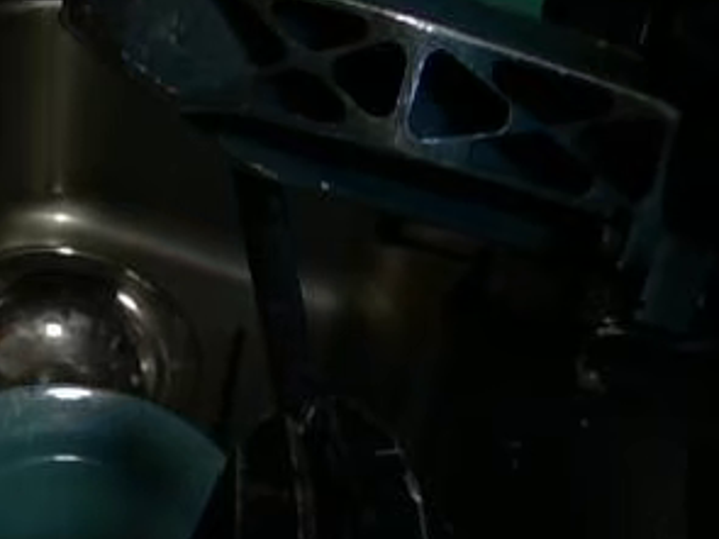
please estimate depth for the teal plate seen at [25, 515]
(A) 12 inches
(B) 18 inches
=> (B)
Does the gap between the lens and the point at [191, 445] exceed 40 inches?
(A) No
(B) Yes
=> (A)
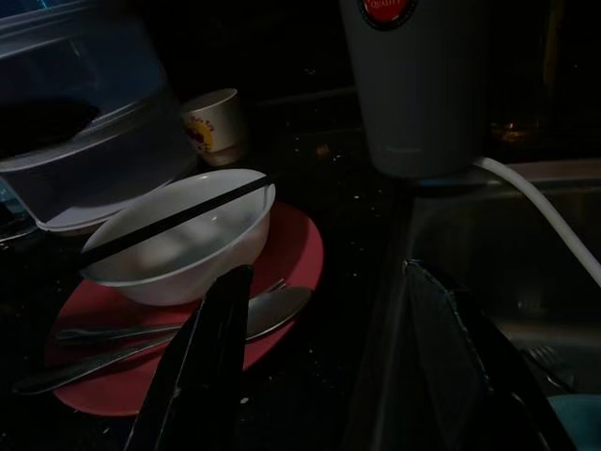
please estimate depth for the point at [577, 172]
(A) 13 inches
(B) 5 inches
(C) 3 inches
(D) 8 inches
=> (A)
Does the gap between the lens and the bowl seen at [183, 236] exceed 30 inches?
(A) Yes
(B) No
=> (B)
